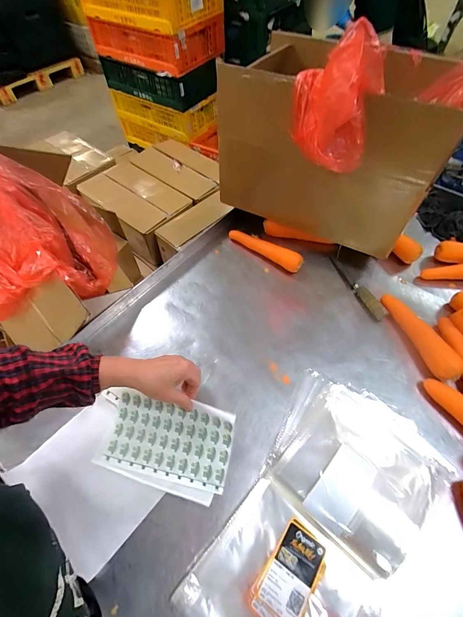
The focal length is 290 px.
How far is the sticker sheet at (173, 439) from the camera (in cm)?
48.8
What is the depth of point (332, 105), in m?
0.413
